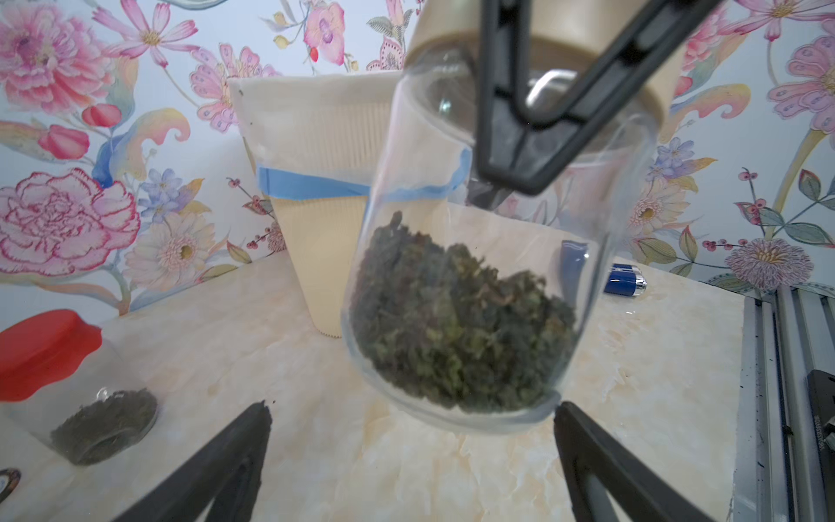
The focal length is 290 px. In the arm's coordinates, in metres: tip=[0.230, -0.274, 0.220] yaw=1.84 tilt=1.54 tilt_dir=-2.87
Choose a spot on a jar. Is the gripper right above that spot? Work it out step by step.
Jar: pixel (79, 406)
Where the gripper would land: (413, 420)
Error right in the image ≈ -0.295 m
Error up in the image ≈ 0.106 m
Image right, in the arm's axes = (cos(yaw), sin(yaw)) = (cos(1.84), sin(1.84)) = (-0.266, 0.964)
Image up, in the arm's axes = (-sin(yaw), cos(yaw)) = (-0.964, -0.266)
Move = error right × image right + error up × image up = -0.295 × (-0.266, 0.964) + 0.106 × (-0.964, -0.266) = (-0.024, -0.313) m
Target = tip + move = (0.230, -0.274) + (-0.024, -0.313) = (0.206, -0.587) m
Length of the move = √((-0.024)² + (-0.313)²) = 0.314 m
Lined up (within 0.02 m)? 0.314 ≥ 0.02, so no
